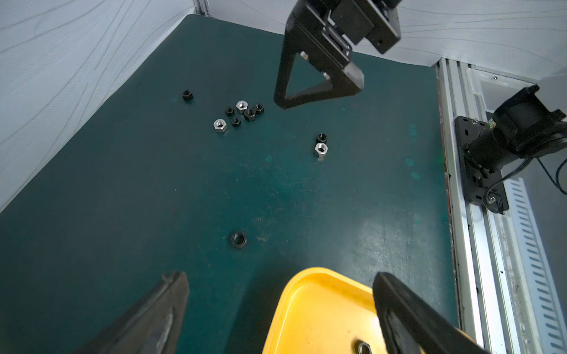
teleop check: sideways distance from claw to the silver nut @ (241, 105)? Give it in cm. That's 8.4 cm to the left.
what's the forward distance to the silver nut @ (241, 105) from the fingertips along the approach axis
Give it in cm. 37.7 cm ahead.
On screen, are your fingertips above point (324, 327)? Yes.
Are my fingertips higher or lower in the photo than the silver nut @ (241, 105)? In the photo, the fingertips appear lower than the silver nut @ (241, 105).
